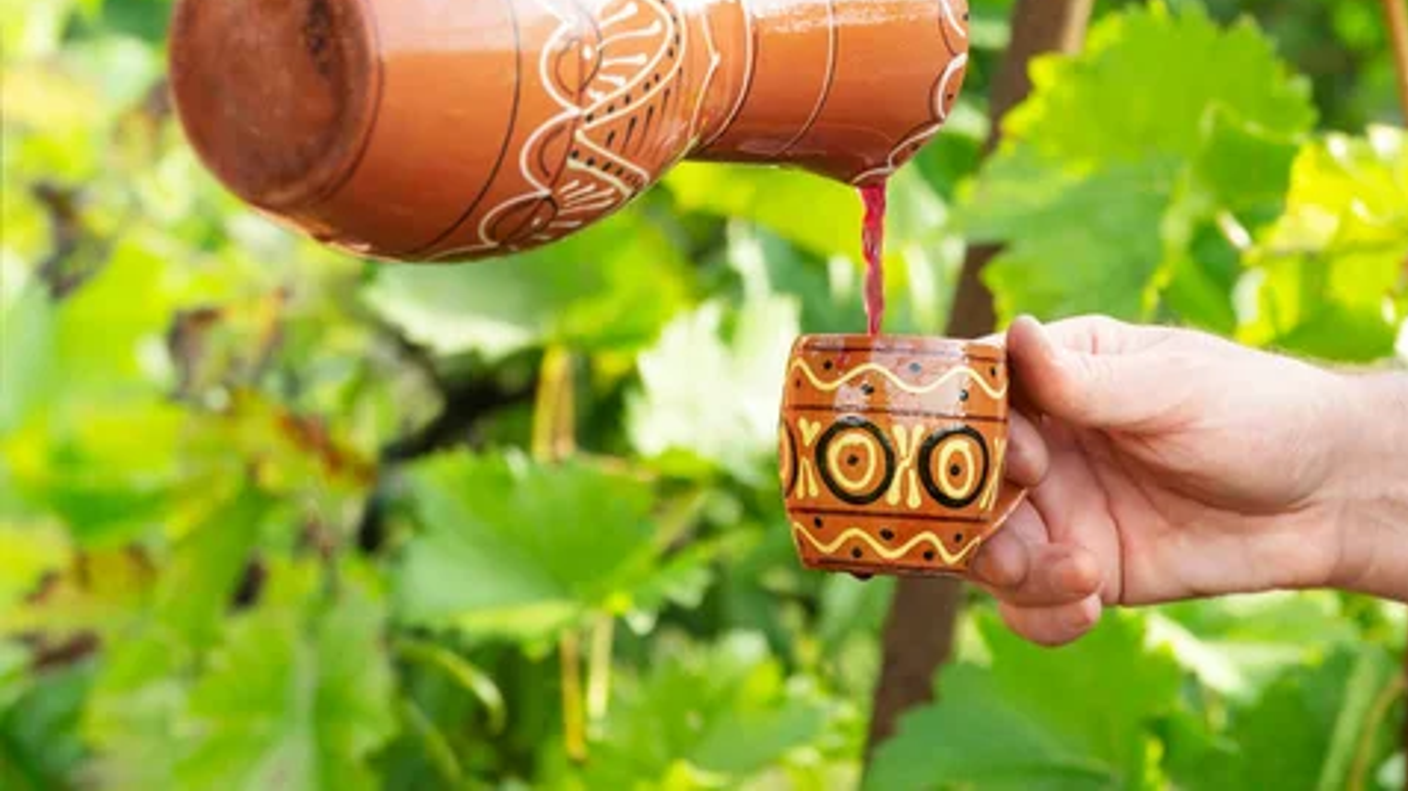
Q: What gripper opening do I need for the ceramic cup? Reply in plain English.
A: 2.6 inches
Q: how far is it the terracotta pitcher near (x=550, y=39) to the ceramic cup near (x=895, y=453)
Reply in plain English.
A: Close to 7.9 inches.
